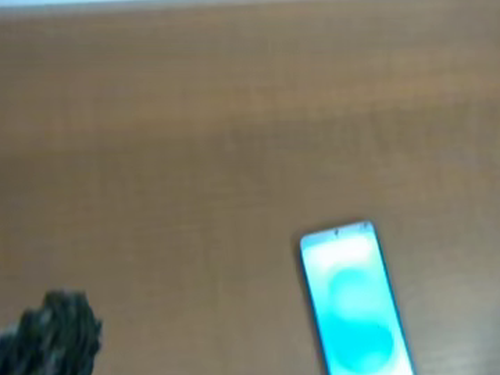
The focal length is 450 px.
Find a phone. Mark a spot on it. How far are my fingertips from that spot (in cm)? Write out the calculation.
Where the fingertips would meet: at (307, 316), depth ~ 9.5 cm
Phone: at (346, 278), depth ~ 41.0 cm
Ahead = object depth - fingertip depth = 41.0 - 9.5 = 31.5 cm
Right of the fingertips ~ 3.2 cm
Down from the fingertips ~ 7.7 cm
Distance = sqrt(ahead**2 + right**2 + down**2) = sqrt(31.5**2 + 3.2**2 + 7.7**2) = 32.6 cm
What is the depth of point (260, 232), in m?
0.415
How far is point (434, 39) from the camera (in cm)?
50.1
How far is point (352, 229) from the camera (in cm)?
42.3
